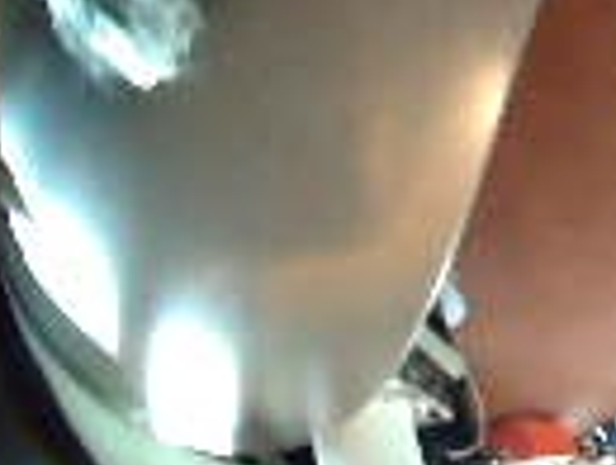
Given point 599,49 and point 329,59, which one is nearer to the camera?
point 329,59

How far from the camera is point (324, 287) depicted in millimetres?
104

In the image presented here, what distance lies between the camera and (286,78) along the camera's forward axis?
6.5cm

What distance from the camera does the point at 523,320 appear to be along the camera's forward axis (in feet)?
5.309

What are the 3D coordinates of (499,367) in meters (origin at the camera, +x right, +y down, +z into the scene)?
(0.924, 0.830, 1.998)

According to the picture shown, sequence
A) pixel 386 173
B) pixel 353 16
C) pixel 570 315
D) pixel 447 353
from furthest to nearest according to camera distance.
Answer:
pixel 570 315, pixel 447 353, pixel 386 173, pixel 353 16

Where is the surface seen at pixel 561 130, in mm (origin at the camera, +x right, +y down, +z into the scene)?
(698, -268, 863)

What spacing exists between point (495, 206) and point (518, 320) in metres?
0.799

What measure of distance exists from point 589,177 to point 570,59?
1.589 feet

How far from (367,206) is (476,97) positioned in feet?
0.110

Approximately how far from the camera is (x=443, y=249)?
0.088 metres

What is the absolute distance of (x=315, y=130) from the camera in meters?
0.072

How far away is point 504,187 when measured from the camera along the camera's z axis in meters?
1.051

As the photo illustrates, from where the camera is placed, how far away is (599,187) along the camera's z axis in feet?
3.252

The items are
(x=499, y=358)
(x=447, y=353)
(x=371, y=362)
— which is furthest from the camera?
(x=499, y=358)

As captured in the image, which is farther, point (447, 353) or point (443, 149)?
point (447, 353)

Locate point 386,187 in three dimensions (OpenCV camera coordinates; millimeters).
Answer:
(15, -9, 77)

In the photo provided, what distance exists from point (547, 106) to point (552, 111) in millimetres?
24

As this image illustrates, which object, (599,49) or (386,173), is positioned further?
(599,49)

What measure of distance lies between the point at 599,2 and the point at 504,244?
927mm

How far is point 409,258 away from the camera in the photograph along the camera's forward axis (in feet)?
0.302

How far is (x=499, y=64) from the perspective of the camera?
5.2 cm

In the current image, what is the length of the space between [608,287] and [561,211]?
0.720 meters
